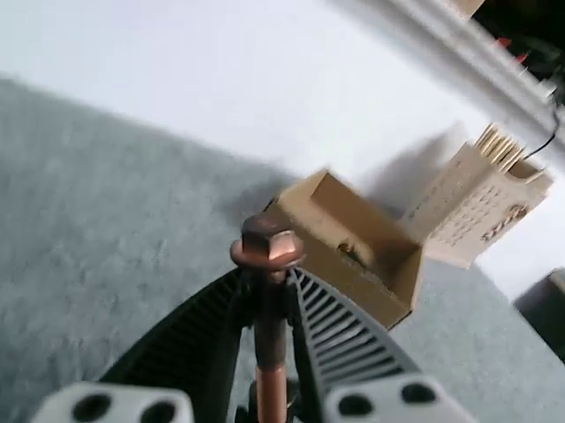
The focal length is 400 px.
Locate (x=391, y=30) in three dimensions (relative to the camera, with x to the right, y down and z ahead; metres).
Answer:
(0.121, -0.200, 0.444)

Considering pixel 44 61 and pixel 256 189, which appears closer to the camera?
pixel 44 61

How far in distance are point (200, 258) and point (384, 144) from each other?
345mm

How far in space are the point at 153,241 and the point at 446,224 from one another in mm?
398

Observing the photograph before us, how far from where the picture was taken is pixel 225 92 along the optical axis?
0.426m

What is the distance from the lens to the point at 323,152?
1.732ft

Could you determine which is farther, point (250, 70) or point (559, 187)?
point (559, 187)

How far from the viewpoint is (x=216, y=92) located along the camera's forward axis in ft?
1.391

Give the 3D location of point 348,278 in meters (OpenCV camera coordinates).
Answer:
(0.055, 0.056, 0.334)

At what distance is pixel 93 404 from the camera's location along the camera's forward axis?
72 mm

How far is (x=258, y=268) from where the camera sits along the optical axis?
106 mm

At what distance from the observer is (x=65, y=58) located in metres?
0.357

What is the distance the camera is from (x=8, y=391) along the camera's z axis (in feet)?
0.568

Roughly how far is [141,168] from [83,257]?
0.415 ft

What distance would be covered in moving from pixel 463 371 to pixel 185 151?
0.357 meters

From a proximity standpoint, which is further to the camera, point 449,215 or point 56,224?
point 449,215

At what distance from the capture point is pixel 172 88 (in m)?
0.405

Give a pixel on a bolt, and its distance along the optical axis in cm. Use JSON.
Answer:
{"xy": [267, 249], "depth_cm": 10.4}
